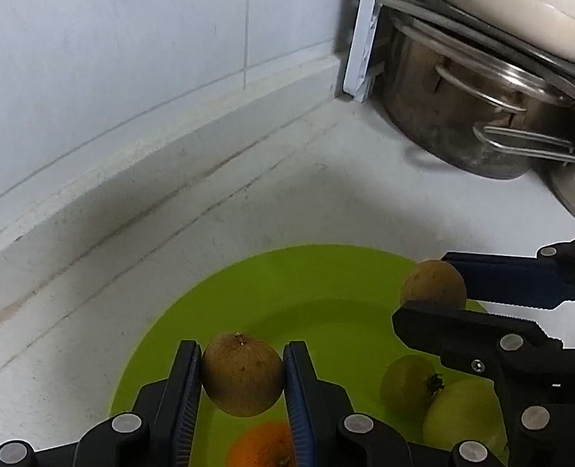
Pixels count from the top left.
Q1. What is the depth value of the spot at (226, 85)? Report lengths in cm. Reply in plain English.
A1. Measured from the camera, the spot at (226, 85) is 26.7 centimeters away.

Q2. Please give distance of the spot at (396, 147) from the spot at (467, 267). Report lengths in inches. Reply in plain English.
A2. The vector from the spot at (396, 147) to the spot at (467, 267) has a length of 8.9 inches.

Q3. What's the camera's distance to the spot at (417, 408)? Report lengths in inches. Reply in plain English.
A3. The distance between the lens and the spot at (417, 408) is 6.2 inches.

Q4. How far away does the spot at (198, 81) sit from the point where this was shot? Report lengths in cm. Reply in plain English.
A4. From the lens, the spot at (198, 81) is about 24.3 centimeters away.

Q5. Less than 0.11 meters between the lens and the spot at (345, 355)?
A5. No.

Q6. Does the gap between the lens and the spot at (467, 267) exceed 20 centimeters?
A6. No.

